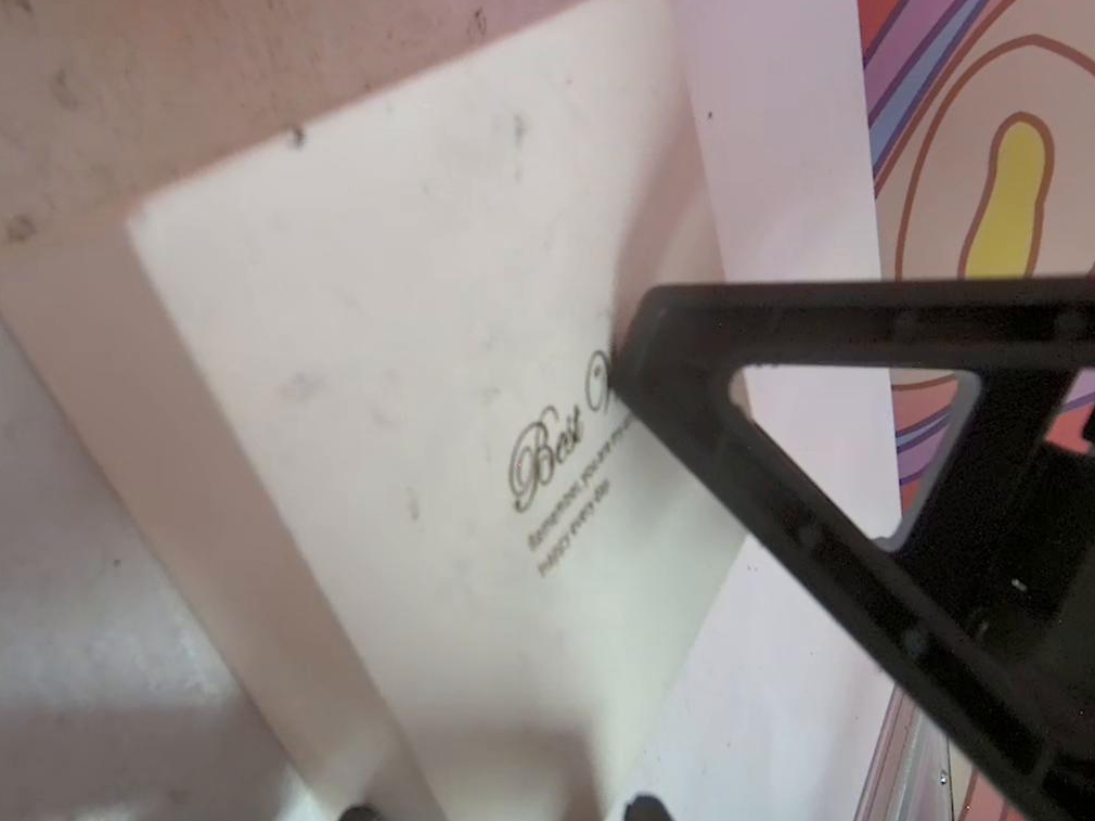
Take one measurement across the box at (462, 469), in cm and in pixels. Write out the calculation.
True span ≈ 8.9 cm
Endpoints: (316, 120), (606, 810)
Span in the image = √((606 - 316)² + (810 - 120)²) = 748 px
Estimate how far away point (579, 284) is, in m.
0.09
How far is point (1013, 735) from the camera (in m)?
0.09
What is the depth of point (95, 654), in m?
0.08
